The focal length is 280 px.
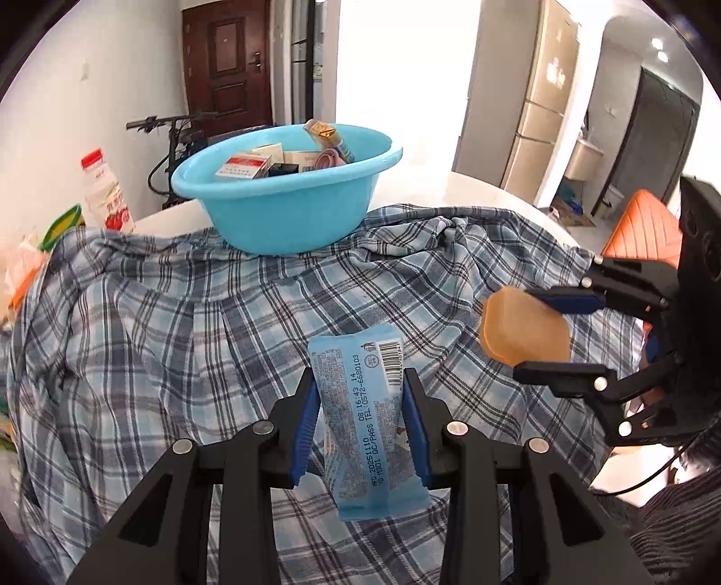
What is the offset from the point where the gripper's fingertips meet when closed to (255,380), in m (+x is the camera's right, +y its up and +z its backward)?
(-0.094, -0.034, -0.101)

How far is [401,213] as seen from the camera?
1.211 ft

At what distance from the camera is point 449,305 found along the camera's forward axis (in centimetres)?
29.8

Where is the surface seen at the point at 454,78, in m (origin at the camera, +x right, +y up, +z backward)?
(0.628, 1.503, -1.298)

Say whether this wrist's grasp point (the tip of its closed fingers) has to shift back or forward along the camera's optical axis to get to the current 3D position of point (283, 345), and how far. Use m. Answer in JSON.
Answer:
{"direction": "forward", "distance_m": 0.122}

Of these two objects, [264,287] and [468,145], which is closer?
[264,287]

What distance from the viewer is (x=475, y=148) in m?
1.599

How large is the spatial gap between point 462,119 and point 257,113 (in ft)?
9.886

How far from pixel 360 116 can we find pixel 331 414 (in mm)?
1725

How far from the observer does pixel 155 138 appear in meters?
1.437

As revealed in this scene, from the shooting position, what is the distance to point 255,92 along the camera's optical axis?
2.818 meters

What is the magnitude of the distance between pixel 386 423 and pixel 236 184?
0.220m

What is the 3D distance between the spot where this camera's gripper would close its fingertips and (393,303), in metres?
0.181

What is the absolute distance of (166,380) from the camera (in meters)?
0.195

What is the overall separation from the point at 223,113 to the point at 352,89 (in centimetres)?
287.2

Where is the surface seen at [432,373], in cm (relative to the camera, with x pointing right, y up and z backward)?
(6.5, -6.2, -23.7)

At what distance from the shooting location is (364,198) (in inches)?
12.38

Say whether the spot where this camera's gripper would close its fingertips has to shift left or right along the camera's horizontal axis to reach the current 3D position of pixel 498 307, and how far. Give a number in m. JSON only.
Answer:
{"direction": "right", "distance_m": 0.073}

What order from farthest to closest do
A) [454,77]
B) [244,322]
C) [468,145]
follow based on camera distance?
[468,145], [454,77], [244,322]

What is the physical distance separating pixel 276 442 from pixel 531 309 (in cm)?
14.3

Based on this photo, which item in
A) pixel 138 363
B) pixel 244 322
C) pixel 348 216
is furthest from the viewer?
pixel 348 216

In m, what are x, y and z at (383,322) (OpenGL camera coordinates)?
(0.024, -0.019, -0.286)

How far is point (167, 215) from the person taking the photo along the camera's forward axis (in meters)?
0.419

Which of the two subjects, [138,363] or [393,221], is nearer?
[138,363]

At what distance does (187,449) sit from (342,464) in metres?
0.063

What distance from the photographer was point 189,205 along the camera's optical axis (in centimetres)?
43.9
